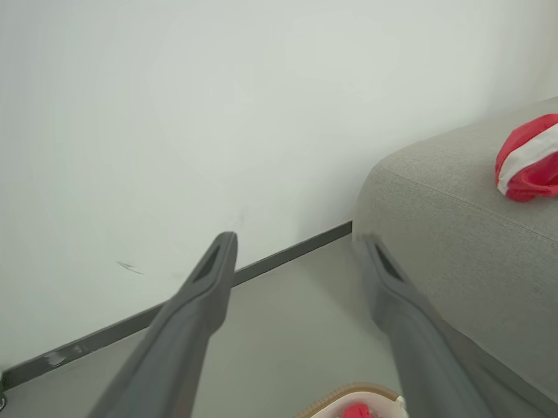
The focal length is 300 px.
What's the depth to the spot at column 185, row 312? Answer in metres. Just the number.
0.073
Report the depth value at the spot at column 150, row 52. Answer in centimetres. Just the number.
53.0
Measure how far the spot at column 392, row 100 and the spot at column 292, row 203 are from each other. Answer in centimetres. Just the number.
40.1
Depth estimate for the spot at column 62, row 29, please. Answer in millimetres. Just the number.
467
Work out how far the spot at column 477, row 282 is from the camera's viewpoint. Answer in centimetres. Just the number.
44.2
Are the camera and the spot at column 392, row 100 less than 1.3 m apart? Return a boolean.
True
